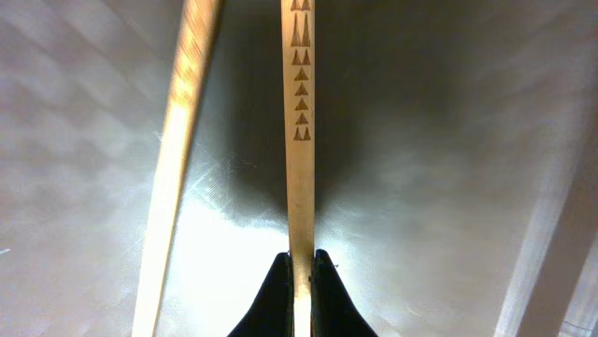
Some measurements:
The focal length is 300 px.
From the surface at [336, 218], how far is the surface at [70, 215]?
4.0 inches.

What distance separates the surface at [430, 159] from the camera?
4.3 inches.

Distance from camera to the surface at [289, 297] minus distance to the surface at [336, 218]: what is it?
-1.8 inches.

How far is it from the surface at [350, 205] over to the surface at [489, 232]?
2.2 inches.

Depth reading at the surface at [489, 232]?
4.6 inches.

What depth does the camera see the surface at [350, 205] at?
4.5 inches.

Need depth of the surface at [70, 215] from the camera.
4.5 inches.

